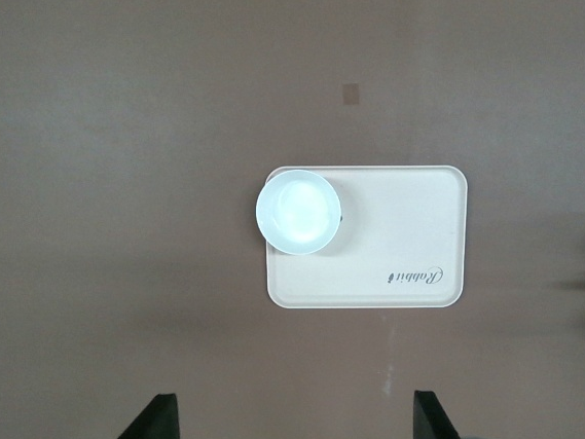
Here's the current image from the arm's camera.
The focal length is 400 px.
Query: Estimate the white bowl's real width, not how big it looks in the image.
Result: Approximately 0.120 meters.
